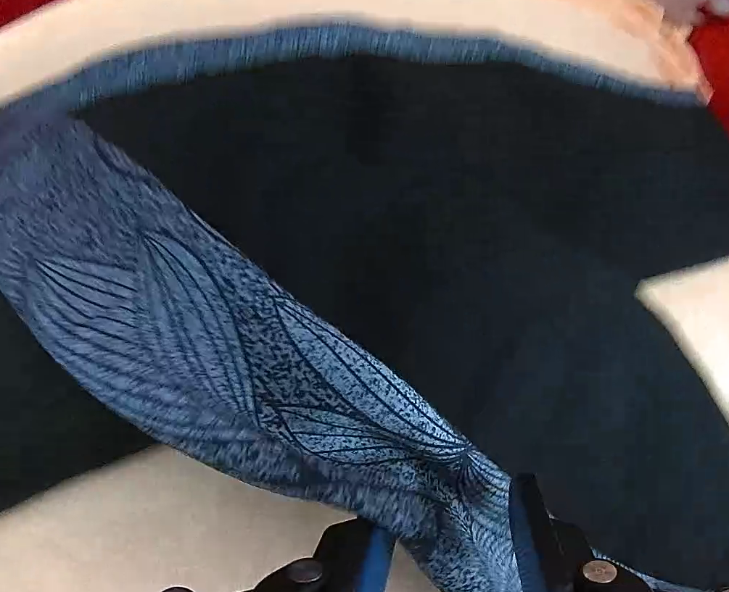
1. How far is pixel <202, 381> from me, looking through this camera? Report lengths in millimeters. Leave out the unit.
123
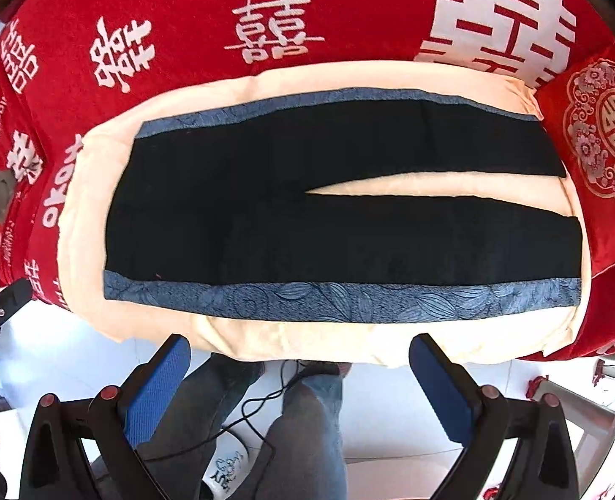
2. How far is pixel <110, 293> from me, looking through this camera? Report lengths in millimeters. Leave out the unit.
349
